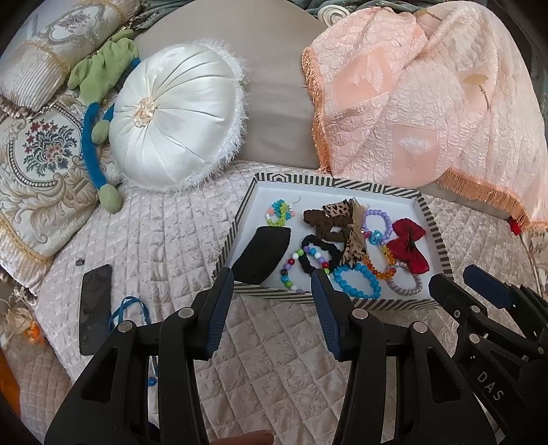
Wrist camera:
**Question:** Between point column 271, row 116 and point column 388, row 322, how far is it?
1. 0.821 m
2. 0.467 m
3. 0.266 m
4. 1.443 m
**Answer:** 2

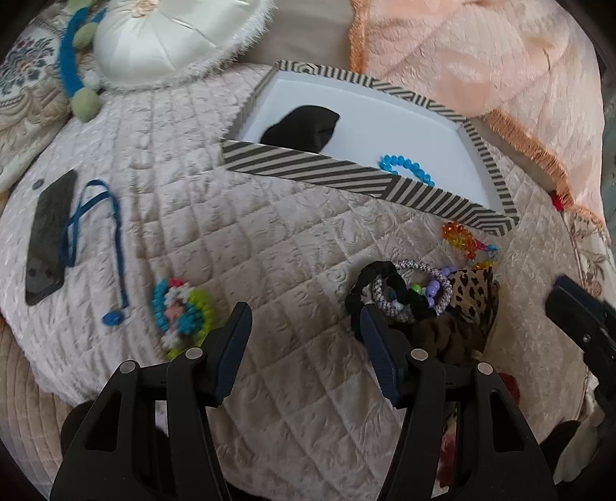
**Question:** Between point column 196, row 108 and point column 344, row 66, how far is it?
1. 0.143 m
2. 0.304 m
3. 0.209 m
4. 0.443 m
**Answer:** 2

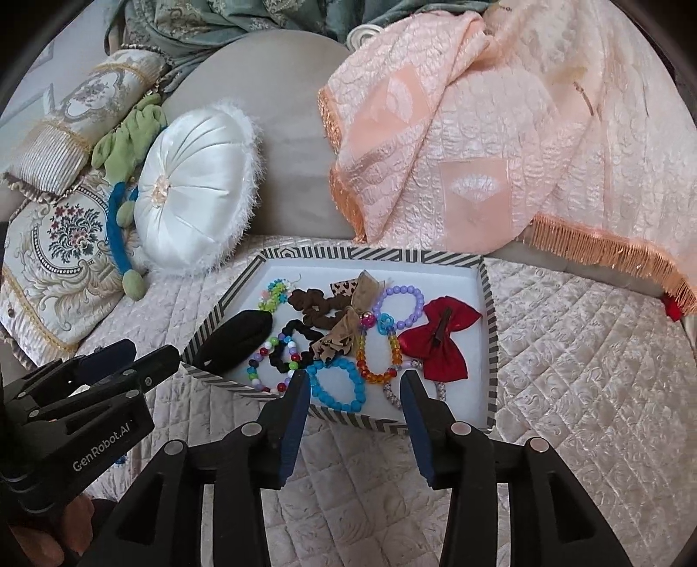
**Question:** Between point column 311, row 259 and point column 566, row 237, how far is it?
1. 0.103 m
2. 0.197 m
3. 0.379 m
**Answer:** 3

